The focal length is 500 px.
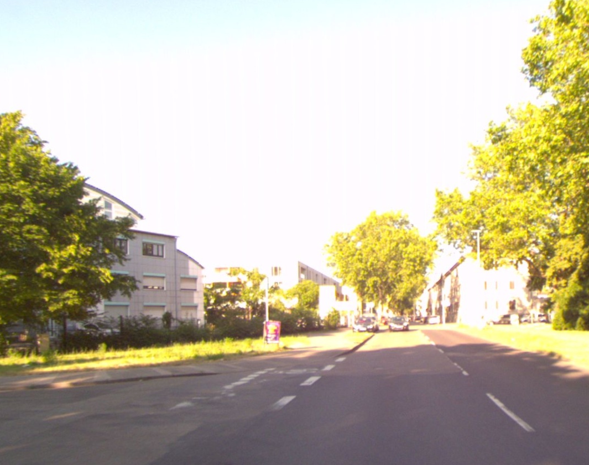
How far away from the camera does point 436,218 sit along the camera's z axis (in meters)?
46.0

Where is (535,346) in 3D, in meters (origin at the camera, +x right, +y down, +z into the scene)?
(10.20, 4.68, 19.33)

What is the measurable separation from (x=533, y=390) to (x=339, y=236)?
205 ft

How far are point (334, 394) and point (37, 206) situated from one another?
19.3 meters

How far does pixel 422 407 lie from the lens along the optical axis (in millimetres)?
8154

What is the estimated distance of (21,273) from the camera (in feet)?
77.7

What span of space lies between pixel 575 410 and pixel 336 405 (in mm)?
4161

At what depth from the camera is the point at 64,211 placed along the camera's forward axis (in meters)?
24.4

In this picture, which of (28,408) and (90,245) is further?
(90,245)

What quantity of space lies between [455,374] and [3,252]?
860 inches

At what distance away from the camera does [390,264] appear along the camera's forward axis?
6999 cm

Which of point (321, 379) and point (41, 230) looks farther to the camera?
point (41, 230)

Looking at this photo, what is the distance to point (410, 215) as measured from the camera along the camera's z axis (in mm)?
74564

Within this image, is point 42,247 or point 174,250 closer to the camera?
point 42,247

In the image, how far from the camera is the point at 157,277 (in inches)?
2197

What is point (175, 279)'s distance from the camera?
57.3m

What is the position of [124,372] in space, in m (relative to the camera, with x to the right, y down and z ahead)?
(-4.74, 4.10, 15.13)

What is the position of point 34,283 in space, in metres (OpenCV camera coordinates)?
(-10.04, 2.22, 22.12)

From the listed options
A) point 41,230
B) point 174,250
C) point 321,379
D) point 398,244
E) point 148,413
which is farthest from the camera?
point 398,244

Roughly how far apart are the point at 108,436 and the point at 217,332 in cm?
2583

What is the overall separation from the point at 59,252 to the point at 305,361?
11.4 metres

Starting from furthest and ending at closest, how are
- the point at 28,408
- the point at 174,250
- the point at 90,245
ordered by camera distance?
the point at 174,250, the point at 90,245, the point at 28,408

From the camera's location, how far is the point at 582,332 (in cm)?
2911
